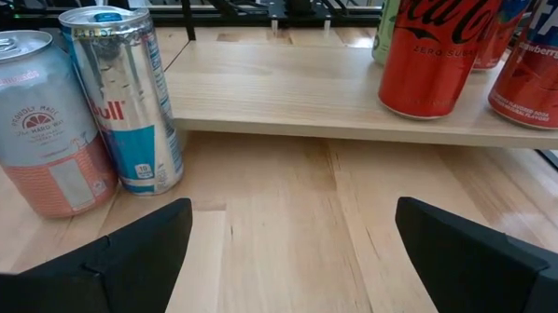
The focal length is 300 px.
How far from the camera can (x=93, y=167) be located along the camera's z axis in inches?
8.39

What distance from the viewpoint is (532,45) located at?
0.766 feet

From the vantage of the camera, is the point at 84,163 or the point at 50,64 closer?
the point at 50,64

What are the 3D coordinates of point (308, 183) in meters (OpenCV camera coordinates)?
(0.025, 0.024, 0.262)

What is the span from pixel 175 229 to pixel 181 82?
9.86 inches

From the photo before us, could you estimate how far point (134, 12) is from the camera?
0.620 feet

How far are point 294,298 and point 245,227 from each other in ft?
0.203

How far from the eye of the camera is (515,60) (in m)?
0.249

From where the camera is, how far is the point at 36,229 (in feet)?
0.693

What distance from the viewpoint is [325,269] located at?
0.199m

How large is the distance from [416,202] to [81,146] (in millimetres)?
205

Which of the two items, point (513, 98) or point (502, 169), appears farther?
point (502, 169)

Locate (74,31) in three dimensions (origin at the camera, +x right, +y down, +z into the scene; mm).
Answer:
(-116, -71, 167)

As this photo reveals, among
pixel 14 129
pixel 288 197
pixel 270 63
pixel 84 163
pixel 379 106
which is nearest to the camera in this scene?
pixel 14 129

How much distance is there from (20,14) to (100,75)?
2.015ft

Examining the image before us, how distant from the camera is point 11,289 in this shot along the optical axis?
4.0 cm

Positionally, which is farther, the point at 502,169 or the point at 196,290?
the point at 502,169

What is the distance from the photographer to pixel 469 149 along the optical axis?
0.311 metres

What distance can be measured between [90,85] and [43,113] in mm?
31

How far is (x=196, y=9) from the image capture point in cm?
62.6

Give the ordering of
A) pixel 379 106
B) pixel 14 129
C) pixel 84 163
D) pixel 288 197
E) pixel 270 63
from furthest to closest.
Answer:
1. pixel 270 63
2. pixel 379 106
3. pixel 288 197
4. pixel 84 163
5. pixel 14 129

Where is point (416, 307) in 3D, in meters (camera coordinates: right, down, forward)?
(0.082, 0.090, 0.182)

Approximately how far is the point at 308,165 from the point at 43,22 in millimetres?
632
